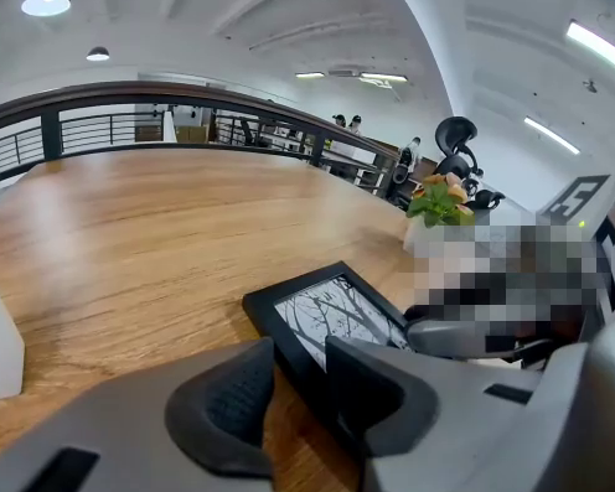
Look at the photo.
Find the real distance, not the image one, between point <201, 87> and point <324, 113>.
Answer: 5470 millimetres
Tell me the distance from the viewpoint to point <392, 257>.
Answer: 271 millimetres
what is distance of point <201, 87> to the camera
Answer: 501 millimetres
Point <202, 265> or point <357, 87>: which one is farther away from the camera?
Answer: Point <357, 87>
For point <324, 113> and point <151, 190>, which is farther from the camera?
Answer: Point <324, 113>
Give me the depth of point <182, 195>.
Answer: 245 millimetres
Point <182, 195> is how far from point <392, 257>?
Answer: 330 millimetres
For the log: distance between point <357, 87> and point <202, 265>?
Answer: 5998 millimetres
